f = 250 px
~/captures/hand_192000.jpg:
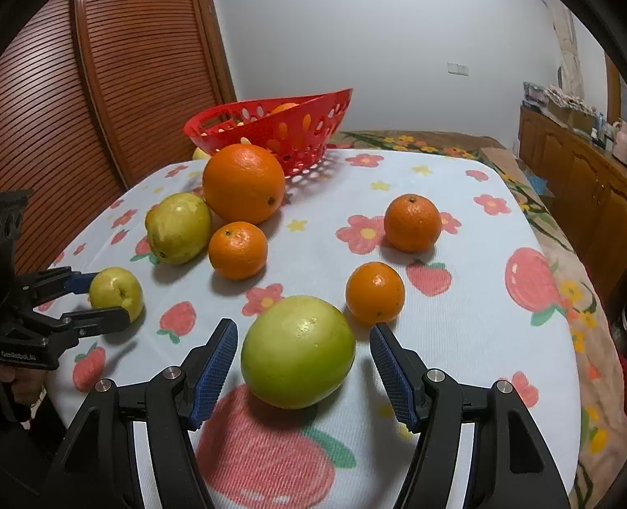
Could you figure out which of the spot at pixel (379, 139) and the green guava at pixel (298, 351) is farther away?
The spot at pixel (379, 139)

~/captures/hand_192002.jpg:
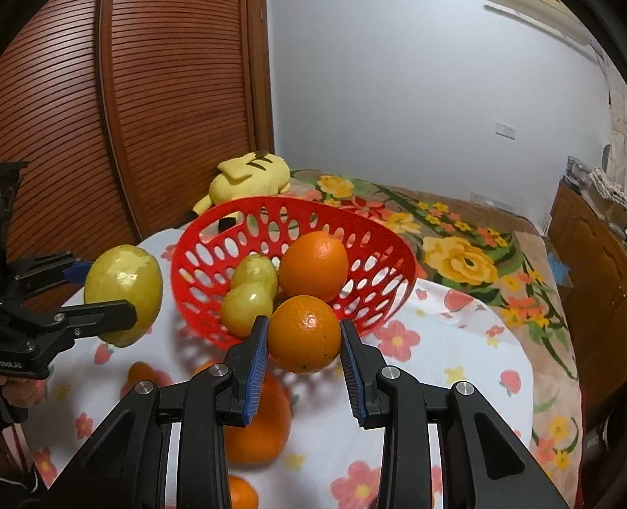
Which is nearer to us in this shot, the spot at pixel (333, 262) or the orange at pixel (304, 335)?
The orange at pixel (304, 335)

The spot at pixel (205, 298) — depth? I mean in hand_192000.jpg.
18.3cm

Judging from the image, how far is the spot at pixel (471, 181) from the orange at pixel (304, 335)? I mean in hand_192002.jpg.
210.3cm

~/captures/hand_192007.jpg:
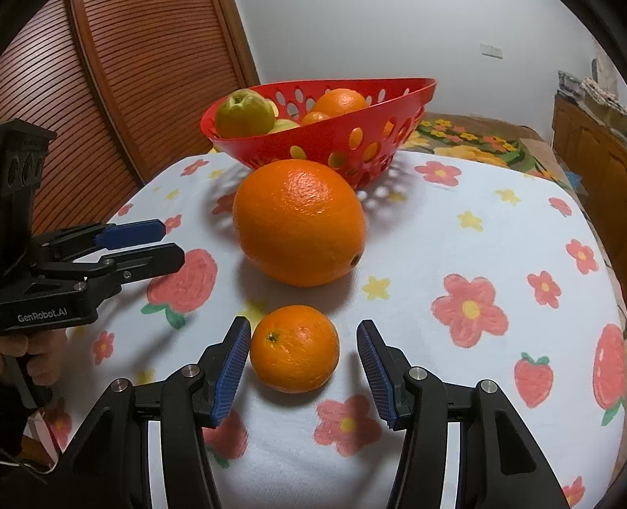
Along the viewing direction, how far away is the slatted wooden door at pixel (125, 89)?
52.8cm

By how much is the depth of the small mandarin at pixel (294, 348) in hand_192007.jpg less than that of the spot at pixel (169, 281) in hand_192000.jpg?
9.5cm

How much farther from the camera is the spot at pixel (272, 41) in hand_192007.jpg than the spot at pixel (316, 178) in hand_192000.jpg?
124.1cm

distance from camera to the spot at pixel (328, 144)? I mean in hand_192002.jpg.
203.7cm

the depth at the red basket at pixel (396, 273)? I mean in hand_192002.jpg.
24.6cm

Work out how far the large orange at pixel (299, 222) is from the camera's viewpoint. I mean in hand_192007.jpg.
12.6cm

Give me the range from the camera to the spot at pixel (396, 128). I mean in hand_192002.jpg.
171.6cm

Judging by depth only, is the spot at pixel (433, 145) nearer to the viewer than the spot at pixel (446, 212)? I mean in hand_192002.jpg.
No

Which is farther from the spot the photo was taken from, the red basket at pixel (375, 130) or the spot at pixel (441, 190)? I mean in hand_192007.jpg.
The spot at pixel (441, 190)

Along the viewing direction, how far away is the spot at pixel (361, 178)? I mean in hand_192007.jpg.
22.4cm

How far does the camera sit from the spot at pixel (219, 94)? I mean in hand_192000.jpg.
110.9cm

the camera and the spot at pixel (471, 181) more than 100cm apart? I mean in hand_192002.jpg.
Yes

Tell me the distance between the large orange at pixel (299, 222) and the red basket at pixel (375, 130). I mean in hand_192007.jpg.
9.1cm

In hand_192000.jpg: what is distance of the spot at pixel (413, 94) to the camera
162.3cm

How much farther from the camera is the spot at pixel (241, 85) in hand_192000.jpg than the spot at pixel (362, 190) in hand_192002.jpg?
66.7cm

